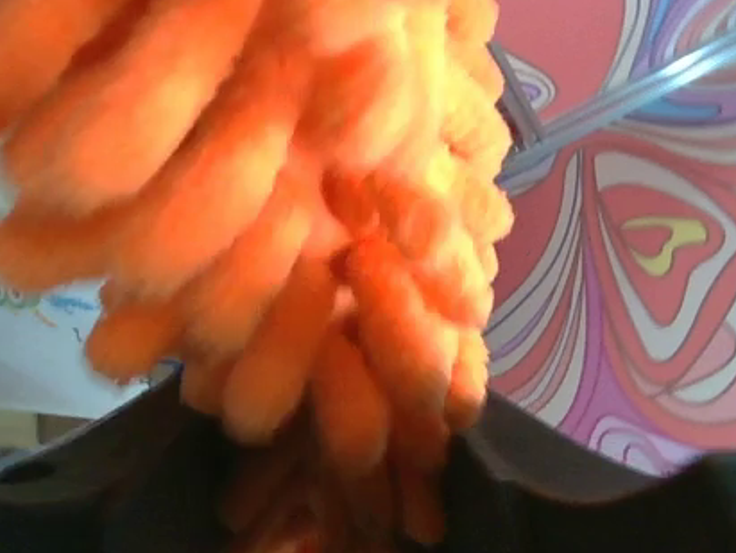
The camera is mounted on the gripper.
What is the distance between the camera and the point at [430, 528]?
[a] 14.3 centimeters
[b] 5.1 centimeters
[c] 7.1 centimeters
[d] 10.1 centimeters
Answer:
[d] 10.1 centimeters
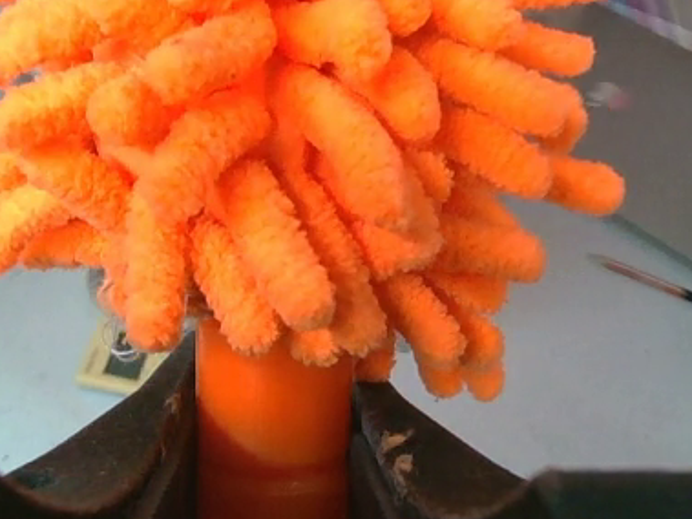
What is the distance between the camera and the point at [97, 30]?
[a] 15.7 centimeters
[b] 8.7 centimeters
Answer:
[b] 8.7 centimeters
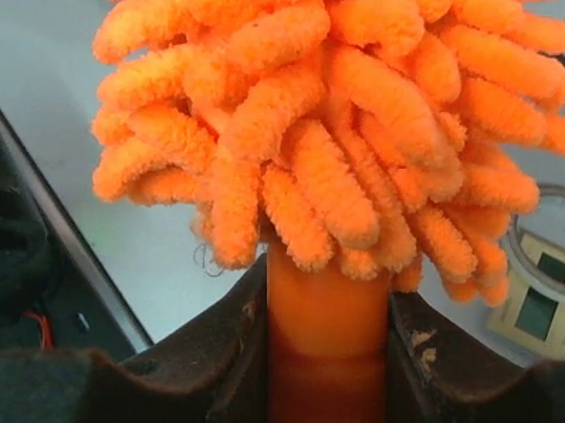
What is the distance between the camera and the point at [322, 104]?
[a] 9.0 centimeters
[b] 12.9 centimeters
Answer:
[a] 9.0 centimeters
